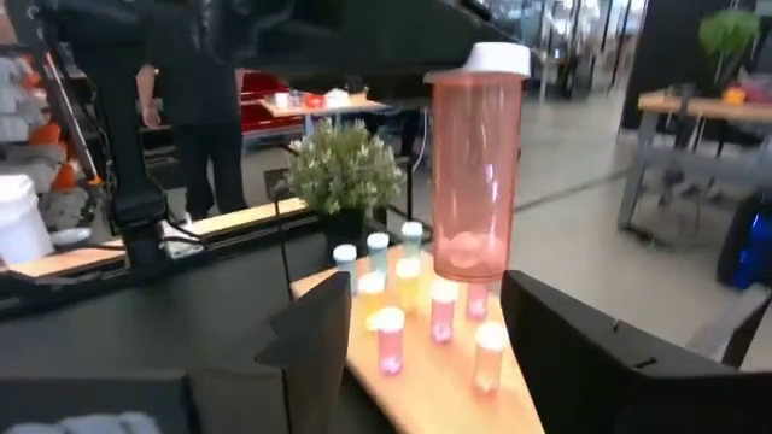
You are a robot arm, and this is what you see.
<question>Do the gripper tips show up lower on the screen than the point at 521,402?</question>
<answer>no</answer>
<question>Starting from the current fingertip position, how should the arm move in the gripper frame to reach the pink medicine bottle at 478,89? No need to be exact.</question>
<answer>right by 2 centimeters, up by 5 centimeters, forward by 4 centimeters</answer>
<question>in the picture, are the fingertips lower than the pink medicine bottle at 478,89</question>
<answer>yes</answer>
